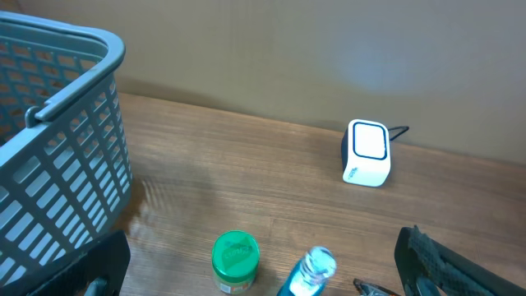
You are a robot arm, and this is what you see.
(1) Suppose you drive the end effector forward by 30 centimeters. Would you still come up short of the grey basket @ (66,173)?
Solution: no
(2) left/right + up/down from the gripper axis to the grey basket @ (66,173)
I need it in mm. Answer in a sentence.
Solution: To line the gripper up with the grey basket @ (66,173) in its own frame, it should move 220 millimeters to the left and 84 millimeters down.
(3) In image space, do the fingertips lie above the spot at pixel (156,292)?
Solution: Yes.
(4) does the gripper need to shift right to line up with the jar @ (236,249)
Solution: no
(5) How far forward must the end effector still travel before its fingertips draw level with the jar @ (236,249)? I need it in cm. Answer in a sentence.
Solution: In the gripper's forward direction, the gap from the tips to the jar @ (236,249) measures 19.7 centimeters.
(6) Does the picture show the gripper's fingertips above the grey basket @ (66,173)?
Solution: No.
